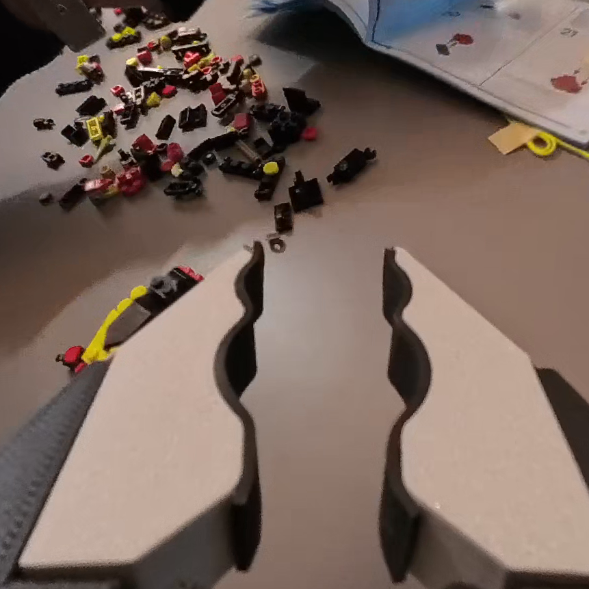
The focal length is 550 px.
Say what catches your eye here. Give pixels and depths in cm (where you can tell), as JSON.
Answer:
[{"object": "tiny black ring", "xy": [275, 245]}, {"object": "thin yellow cord", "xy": [551, 144]}, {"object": "booklet", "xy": [544, 55], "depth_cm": 28.7}]

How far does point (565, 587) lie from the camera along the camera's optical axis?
0.197 feet

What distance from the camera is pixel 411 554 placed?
0.074 m

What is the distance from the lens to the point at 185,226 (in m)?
0.297

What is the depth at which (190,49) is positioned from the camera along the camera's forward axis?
0.395m

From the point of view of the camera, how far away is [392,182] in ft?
0.880

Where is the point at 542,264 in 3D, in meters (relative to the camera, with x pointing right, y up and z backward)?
(0.101, 0.012, -0.216)

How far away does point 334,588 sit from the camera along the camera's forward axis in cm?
17.3

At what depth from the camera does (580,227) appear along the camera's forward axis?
0.220m

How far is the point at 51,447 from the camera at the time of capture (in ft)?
0.261

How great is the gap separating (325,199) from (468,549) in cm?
22.6

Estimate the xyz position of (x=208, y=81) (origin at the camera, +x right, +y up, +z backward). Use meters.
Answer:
(-0.055, 0.140, -0.368)
